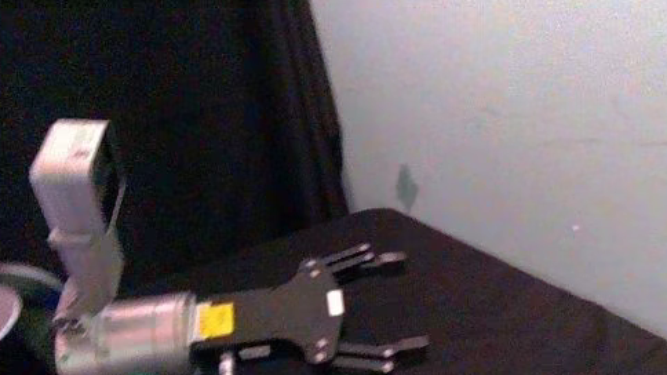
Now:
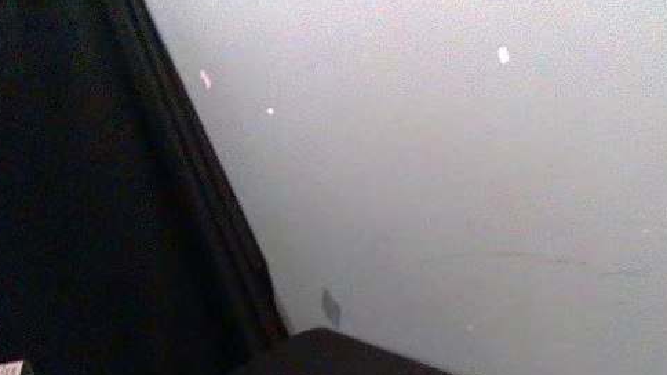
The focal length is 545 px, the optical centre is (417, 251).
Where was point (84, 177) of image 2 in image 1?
out of view
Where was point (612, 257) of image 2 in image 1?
out of view
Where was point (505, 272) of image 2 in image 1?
[646, 167]
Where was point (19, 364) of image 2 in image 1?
[100, 127]
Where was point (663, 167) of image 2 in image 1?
out of view
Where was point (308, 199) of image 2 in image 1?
[409, 58]
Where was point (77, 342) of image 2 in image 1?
[139, 173]
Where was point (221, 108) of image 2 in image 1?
out of view
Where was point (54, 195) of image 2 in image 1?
[134, 8]
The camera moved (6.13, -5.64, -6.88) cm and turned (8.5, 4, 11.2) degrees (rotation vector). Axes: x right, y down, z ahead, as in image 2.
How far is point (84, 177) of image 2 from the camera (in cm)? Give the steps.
Match in image 1: out of view, so can't triangulate
Depth by eye ≈ 88.2 cm
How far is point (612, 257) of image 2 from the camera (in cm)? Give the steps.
Match in image 1: out of view, so can't triangulate
Depth by eye ≈ 43.8 cm
